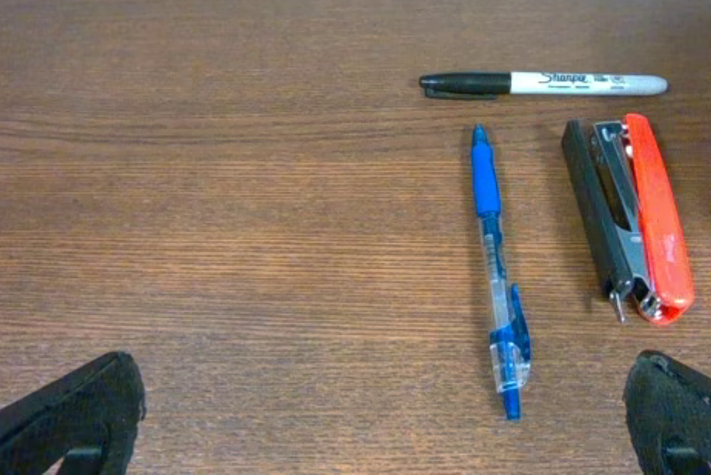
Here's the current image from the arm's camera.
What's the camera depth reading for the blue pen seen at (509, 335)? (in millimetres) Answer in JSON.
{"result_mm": 200}
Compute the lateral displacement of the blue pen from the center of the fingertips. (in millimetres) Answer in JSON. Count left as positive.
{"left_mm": -48}
